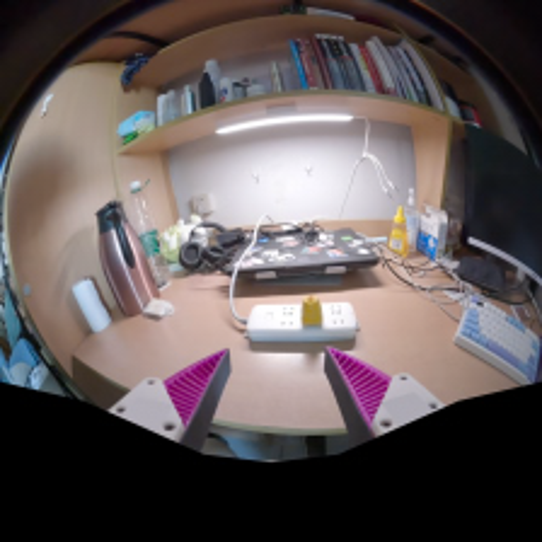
| the dark thermos seen at <124, 257> distance to camera | 375 mm |
| point <393, 303> z distance from camera | 378 mm |
| camera range to the wooden desk seen at <170, 347> | 345 mm |
| point <310, 209> depth from viewpoint | 852 mm |
| closer: the white power strip seen at <301, 323> or point <151, 330> | the white power strip seen at <301, 323> |
| distant one of point <301, 359>, the white cup seen at <93, 306> | the white cup seen at <93, 306> |
